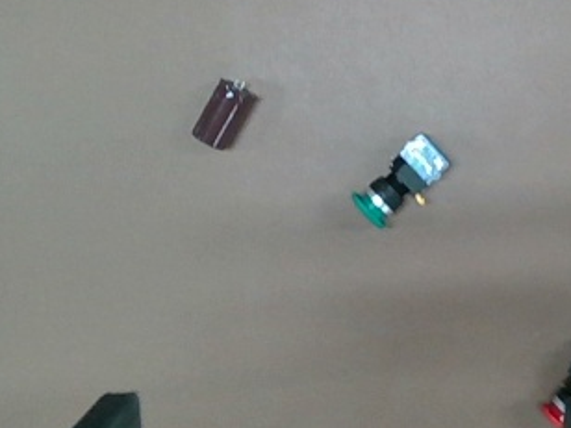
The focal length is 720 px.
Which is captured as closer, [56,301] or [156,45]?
[156,45]

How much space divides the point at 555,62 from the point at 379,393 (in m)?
0.309

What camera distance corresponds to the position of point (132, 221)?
63.0 centimetres

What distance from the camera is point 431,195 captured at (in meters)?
0.574

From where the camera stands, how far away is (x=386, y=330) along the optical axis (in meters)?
0.598

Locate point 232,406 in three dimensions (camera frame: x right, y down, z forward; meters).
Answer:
(-0.042, 0.161, 0.635)

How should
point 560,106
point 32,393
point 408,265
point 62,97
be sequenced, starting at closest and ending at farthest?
point 560,106, point 408,265, point 62,97, point 32,393

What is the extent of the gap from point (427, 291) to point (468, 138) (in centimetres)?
13.1

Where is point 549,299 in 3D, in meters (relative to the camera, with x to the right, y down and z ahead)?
(0.215, 0.070, 0.566)

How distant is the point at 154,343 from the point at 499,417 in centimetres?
29.5

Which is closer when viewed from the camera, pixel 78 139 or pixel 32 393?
pixel 78 139

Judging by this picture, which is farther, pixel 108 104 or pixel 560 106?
pixel 108 104

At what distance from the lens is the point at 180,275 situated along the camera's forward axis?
628mm

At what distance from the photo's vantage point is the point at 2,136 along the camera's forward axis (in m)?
0.643

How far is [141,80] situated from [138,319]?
201 millimetres

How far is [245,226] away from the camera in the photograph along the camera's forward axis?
0.610 metres

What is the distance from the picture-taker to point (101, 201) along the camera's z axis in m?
0.633

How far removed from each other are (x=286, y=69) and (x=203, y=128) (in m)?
0.082

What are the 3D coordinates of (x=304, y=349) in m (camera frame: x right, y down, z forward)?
(0.018, 0.112, 0.615)

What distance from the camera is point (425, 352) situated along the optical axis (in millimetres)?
594

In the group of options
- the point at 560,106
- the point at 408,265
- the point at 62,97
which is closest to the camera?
the point at 560,106

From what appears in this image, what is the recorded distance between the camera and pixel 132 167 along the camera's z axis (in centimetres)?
62.3

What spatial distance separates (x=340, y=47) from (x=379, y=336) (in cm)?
24.0
